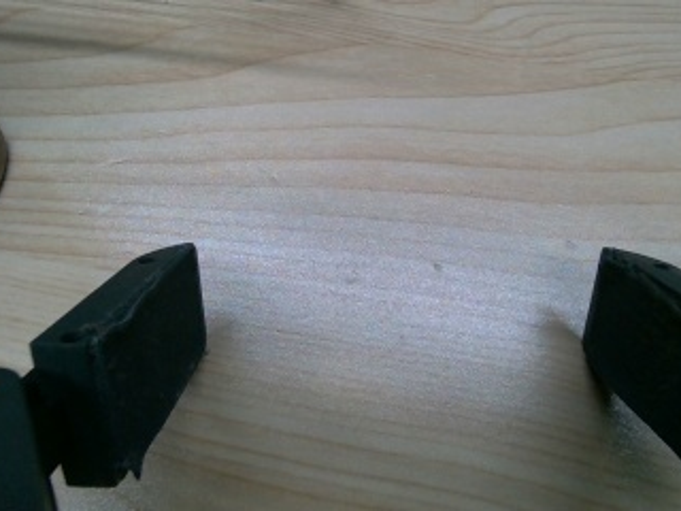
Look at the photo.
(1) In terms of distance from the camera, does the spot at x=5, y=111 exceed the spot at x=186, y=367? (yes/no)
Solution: Yes
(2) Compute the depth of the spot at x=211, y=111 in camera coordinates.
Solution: About 132 millimeters
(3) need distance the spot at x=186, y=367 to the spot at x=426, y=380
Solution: About 48 millimeters
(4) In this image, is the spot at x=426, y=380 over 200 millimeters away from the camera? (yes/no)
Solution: No
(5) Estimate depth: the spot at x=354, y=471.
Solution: About 90 millimeters
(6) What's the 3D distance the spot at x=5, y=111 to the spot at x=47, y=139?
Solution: About 18 millimeters
